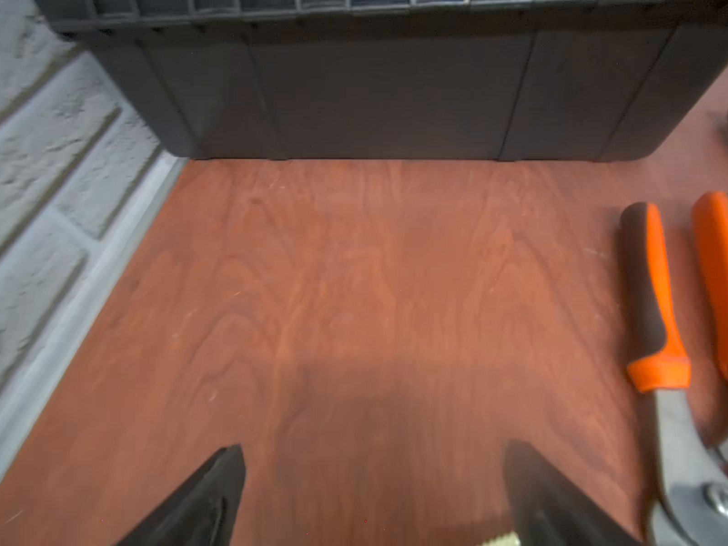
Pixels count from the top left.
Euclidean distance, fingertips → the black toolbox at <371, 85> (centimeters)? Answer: 19.1 centimetres
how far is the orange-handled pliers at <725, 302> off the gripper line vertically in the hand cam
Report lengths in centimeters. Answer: up 0.9 centimetres
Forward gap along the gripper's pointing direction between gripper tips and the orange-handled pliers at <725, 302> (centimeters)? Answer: 7.0 centimetres
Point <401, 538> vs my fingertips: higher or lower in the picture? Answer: lower
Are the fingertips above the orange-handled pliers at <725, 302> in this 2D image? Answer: no
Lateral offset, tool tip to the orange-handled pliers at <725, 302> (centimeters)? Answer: right 17.7 centimetres
